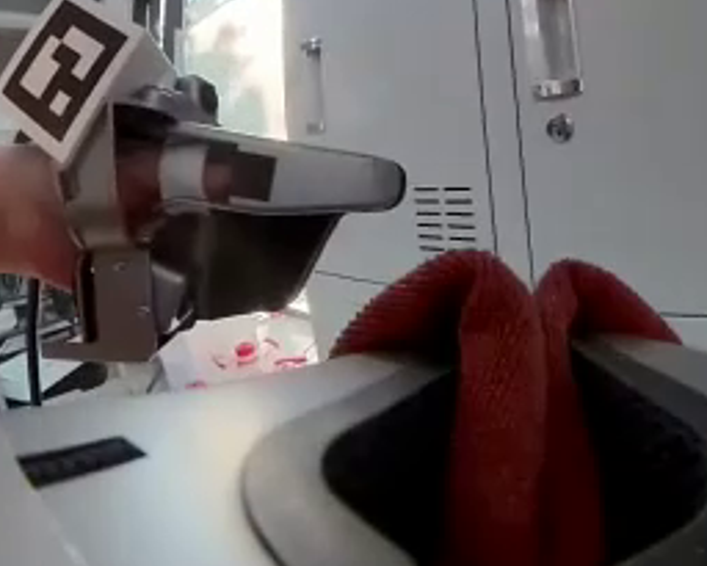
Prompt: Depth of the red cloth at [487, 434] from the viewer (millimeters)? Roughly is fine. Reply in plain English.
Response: Close to 88 mm.

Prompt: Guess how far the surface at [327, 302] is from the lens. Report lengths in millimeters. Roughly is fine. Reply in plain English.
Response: About 552 mm.

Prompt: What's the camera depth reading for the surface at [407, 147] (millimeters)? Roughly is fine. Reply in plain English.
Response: Estimated at 380 mm.

